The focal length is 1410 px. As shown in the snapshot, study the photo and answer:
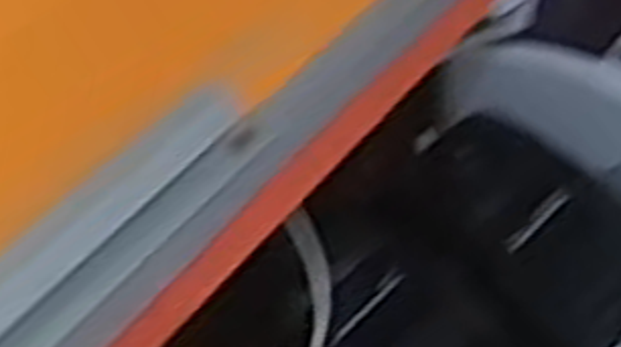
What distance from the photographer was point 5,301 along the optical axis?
72.2cm

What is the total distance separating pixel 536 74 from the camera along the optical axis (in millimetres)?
927

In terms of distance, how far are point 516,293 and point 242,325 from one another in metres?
0.173

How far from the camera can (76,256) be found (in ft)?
2.437

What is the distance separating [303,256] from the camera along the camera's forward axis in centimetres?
84.8

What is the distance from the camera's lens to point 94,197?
751 mm

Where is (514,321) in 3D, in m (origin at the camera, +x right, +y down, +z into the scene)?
(0.127, 0.092, 0.874)

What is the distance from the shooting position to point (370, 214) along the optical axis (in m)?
0.856

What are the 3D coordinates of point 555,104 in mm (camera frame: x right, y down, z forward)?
(163, -46, 936)

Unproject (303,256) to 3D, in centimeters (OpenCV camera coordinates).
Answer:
(-0.4, 5.0, 84.8)

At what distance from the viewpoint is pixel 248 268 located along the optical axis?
85.9 centimetres

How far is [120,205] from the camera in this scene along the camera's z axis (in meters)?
0.748

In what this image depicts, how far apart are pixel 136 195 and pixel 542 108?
31.5 centimetres

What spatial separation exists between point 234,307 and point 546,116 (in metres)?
0.251

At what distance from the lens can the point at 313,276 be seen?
33.32 inches

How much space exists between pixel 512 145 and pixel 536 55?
0.217 feet
